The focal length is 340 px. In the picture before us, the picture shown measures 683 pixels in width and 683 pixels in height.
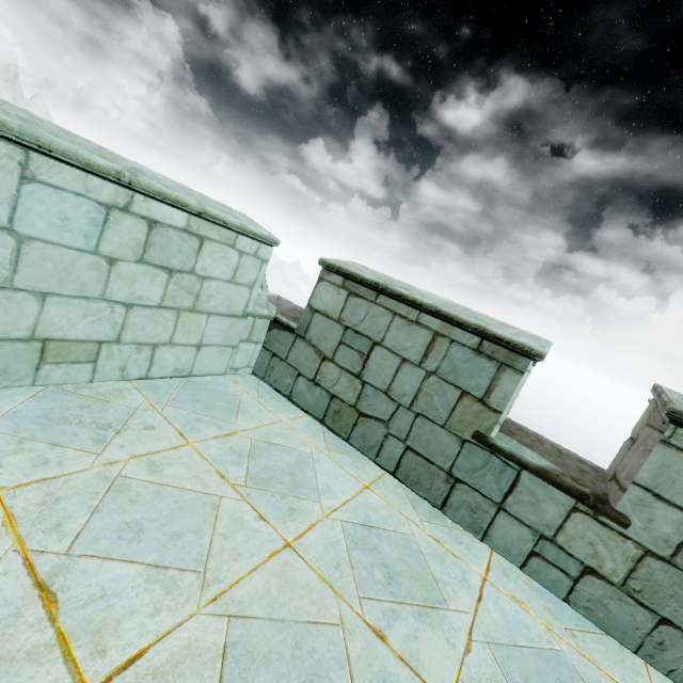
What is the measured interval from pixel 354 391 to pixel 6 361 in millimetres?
2723

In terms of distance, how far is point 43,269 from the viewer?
2229 millimetres

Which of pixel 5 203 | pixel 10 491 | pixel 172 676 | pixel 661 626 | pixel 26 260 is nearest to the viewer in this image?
pixel 172 676

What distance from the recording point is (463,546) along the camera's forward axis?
2.73 meters

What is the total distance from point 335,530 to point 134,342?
2251 mm

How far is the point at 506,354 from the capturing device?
112 inches

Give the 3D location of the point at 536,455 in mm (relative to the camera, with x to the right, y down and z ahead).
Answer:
(1615, 943, 2832)

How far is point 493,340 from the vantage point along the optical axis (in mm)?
2893

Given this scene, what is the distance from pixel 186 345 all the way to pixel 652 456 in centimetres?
390

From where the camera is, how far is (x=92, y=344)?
267cm

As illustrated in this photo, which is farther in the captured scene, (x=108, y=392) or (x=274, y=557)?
(x=108, y=392)

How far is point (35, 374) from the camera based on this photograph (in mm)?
2463

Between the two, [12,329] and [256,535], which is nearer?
[256,535]

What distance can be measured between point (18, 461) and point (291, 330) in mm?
2598

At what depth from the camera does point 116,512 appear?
181 centimetres

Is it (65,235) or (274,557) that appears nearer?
(274,557)

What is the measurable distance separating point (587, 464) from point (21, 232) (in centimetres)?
450

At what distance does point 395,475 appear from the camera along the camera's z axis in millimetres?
3305

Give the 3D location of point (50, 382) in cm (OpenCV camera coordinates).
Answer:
(-217, 31, 255)

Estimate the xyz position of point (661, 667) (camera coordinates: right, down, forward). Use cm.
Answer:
(215, 219, 229)

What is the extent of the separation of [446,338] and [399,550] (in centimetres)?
173

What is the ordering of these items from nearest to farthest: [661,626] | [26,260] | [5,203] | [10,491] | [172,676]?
[172,676] → [10,491] → [5,203] → [26,260] → [661,626]

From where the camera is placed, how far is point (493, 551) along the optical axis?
283cm
